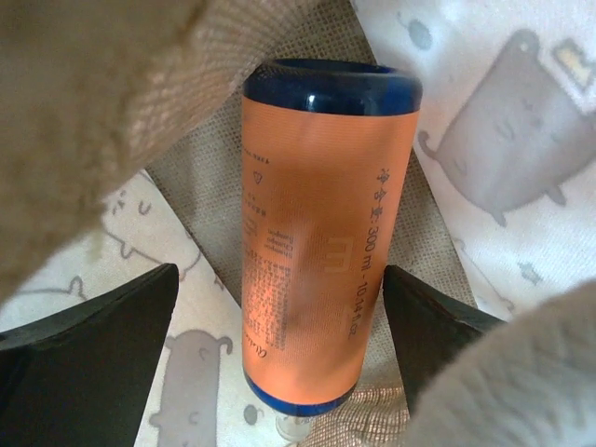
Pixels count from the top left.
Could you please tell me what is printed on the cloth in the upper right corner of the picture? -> It is a grey cartoon animal.
Could you estimate how far the blue cap at (332, 91) is from the camera in mm? Return JSON. -> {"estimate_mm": 95}
distance the blue cap at (332, 91) and the spot at (466, 332)
Report lengths in mm. Return JSON. -> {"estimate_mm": 67}
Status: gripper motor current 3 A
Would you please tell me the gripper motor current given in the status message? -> The gripper motor current is 3 A.
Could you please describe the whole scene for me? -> An orange cylindrical container with dark blue ends and printed text lies on brownish fabric. Around it is pale cloth printed with grey cartoon animals, and folds of tan fabric come into view near the camera. Two dark gripper fingers reach in from the lower part of the picture, one on each side of the container.
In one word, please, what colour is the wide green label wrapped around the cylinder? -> Orange
